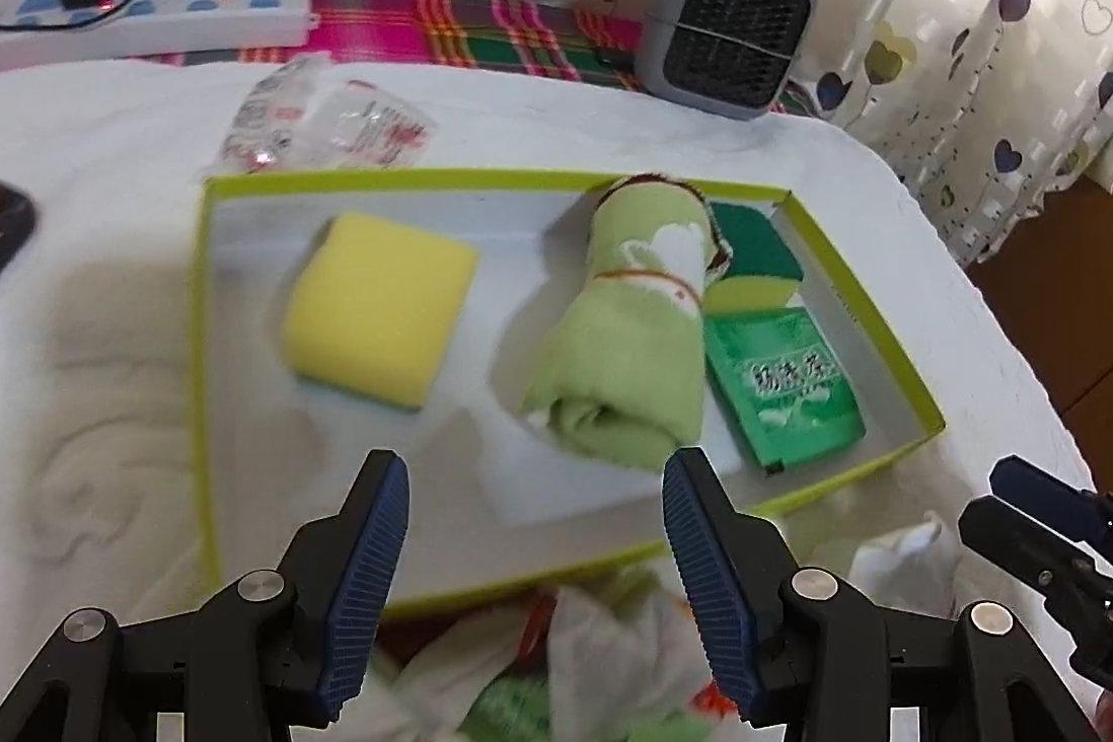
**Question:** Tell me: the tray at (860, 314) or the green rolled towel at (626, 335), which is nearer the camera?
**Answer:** green rolled towel

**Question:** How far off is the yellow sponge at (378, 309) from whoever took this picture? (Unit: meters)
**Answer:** 0.187

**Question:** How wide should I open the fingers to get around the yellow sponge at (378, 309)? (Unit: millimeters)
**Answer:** 52

